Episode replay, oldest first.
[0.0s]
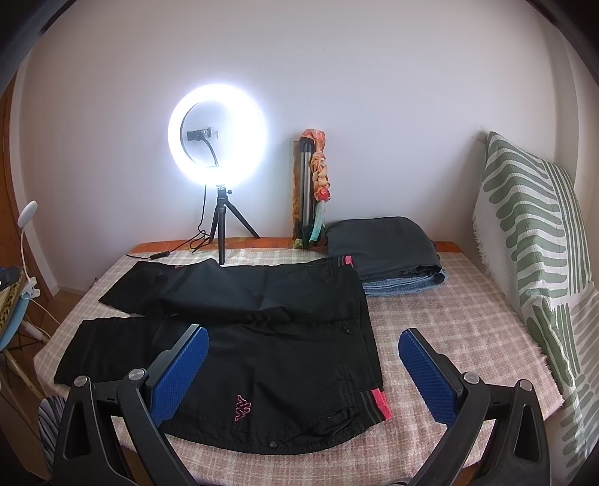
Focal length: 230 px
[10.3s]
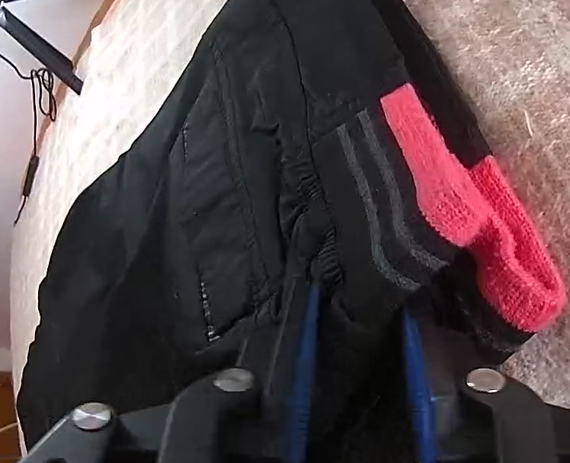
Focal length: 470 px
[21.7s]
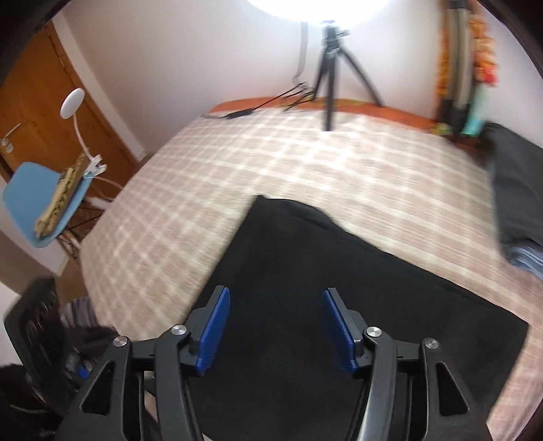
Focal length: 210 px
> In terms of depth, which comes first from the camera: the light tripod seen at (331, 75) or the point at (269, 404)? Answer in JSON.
{"answer": "point at (269, 404)"}
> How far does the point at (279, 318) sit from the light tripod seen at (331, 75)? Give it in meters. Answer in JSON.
{"answer_m": 0.368}
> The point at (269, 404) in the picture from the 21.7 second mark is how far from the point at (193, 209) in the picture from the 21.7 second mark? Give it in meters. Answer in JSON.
{"answer_m": 0.274}
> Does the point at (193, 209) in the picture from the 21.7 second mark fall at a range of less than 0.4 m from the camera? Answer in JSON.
{"answer": true}
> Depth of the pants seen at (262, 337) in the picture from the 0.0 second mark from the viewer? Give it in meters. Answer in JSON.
{"answer_m": 0.375}
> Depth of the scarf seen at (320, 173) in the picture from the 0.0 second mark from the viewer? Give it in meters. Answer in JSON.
{"answer_m": 0.542}
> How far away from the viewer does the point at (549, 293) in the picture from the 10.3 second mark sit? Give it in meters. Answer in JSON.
{"answer_m": 0.094}
